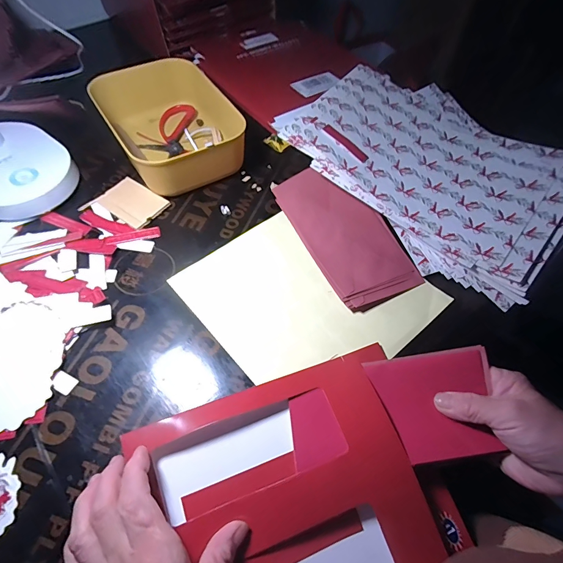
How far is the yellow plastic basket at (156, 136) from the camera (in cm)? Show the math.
Edge pixels: (138, 65), (213, 183)
Actual span ≈ 17.5 cm
Apparent span = sqrt((213 - 138)^2 + (183 - 65)^2) = 140 px
Focal length ≈ 350 px
Distance = focal length * actual span / apparent span = 350 * 17.5 / 140 = 43.8 cm
